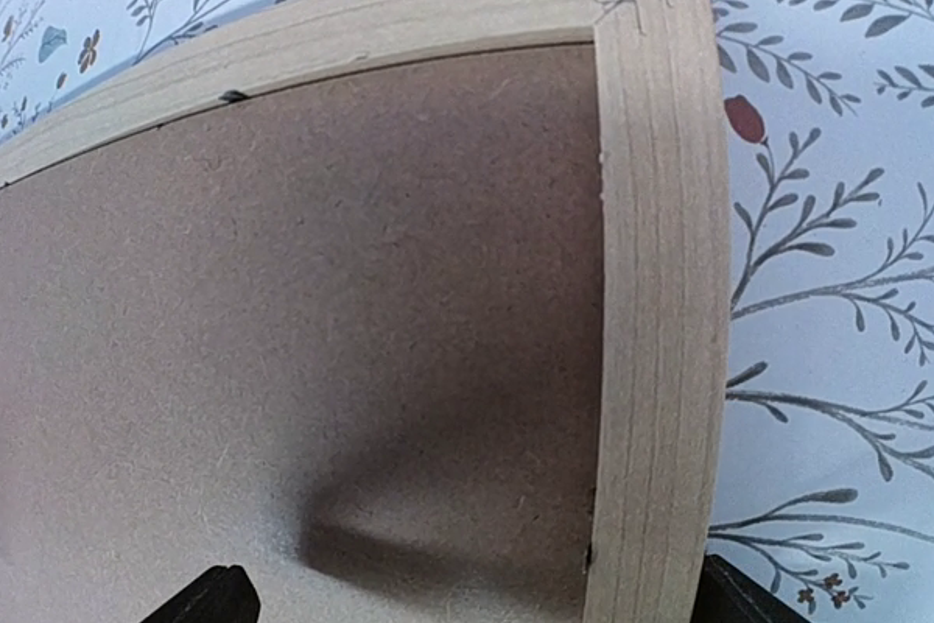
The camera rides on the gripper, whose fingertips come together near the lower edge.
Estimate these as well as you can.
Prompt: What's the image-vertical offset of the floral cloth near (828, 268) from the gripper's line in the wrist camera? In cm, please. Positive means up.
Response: 6.3

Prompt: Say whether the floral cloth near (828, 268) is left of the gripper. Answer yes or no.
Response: No

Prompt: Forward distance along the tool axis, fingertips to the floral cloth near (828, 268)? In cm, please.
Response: 1.5

